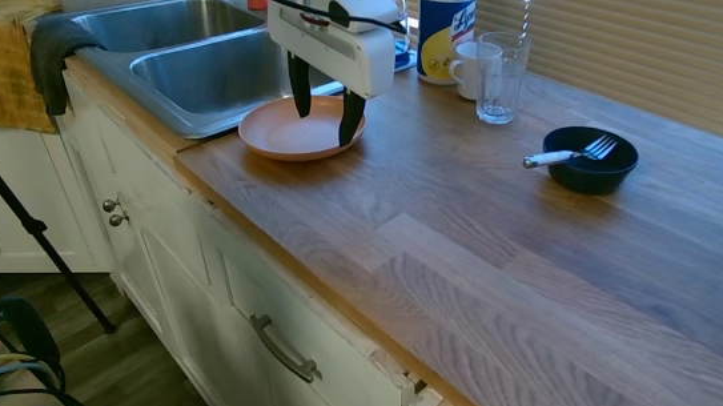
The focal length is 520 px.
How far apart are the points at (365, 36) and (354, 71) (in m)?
0.05
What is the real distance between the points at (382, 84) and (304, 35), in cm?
12.5
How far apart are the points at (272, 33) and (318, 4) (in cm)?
14.5
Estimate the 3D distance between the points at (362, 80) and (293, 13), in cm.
13.3
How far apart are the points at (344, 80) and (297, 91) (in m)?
0.12
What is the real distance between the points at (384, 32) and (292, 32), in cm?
14.0
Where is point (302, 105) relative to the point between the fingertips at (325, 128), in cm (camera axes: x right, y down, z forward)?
-3.1, -3.1, 0.5
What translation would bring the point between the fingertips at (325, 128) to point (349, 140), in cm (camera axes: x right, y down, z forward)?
3.5, 1.7, -3.0
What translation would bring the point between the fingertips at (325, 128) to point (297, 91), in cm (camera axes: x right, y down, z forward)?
-3.6, -4.9, -0.6
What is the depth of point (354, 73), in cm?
58.3
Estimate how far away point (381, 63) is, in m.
0.56
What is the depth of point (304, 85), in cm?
68.8
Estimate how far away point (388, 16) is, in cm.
55.1
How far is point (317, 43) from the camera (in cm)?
61.1
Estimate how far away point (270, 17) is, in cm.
65.9
